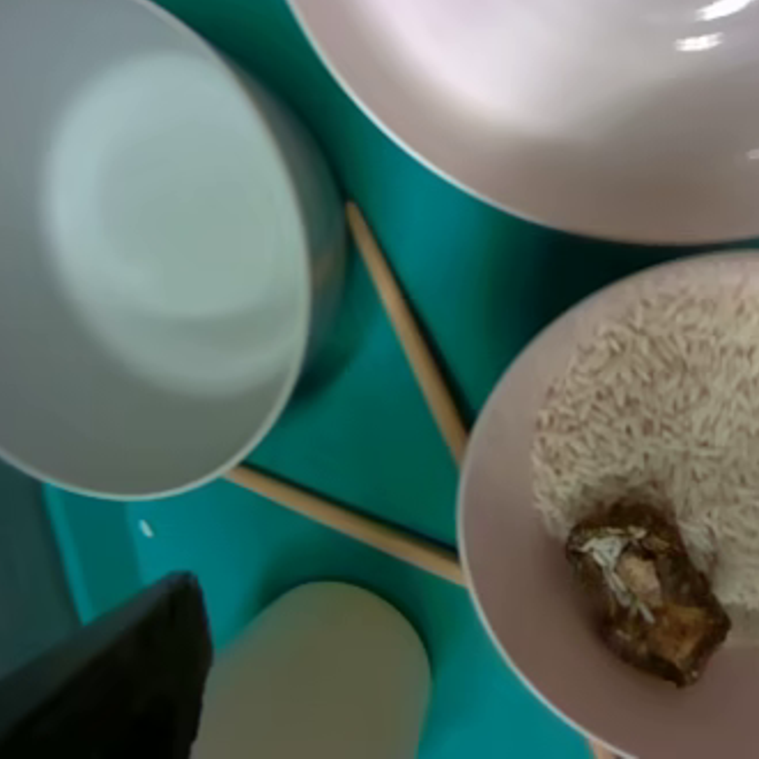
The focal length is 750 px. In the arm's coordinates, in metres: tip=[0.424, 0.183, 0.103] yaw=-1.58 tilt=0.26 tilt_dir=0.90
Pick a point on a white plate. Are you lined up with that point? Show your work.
White plate: at (693, 83)
Where the gripper would land: (570, 367)
Gap right in the picture ≈ 0.025 m
Gap up in the picture ≈ 0.070 m
Picture right, in the arm's axes = (cos(yaw), sin(yaw)) = (cos(-1.58), sin(-1.58)) = (-0.009, -1.000)
Picture up, in the arm's axes = (-sin(yaw), cos(yaw)) = (1.000, -0.009)
Move = gap right × picture right + gap up × picture up = 0.025 × (-0.009, -1.000) + 0.070 × (1.000, -0.009) = (0.070, -0.026) m
Target = tip + move = (0.424, 0.183) + (0.070, -0.026) = (0.494, 0.157) m
Distance to move = √(0.070² + (-0.026)²) = 0.075 m
Lined up (within 0.02 m)? 0.075 ≥ 0.02, so no
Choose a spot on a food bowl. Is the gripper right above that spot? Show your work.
Food bowl: at (102, 217)
Where the gripper would land: (570, 367)
Gap right in the picture ≈ -0.137 m
Gap up in the picture ≈ 0.036 m
Picture right, in the arm's axes = (cos(yaw), sin(yaw)) = (cos(-1.58), sin(-1.58)) = (-0.009, -1.000)
Picture up, in the arm's axes = (-sin(yaw), cos(yaw)) = (1.000, -0.009)
Move = gap right × picture right + gap up × picture up = -0.137 × (-0.009, -1.000) + 0.036 × (1.000, -0.009) = (0.037, 0.137) m
Target = tip + move = (0.424, 0.183) + (0.037, 0.137) = (0.461, 0.320) m
Distance to move = √(0.037² + 0.137²) = 0.142 m
Lined up (within 0.02 m)? 0.142 ≥ 0.02, so no
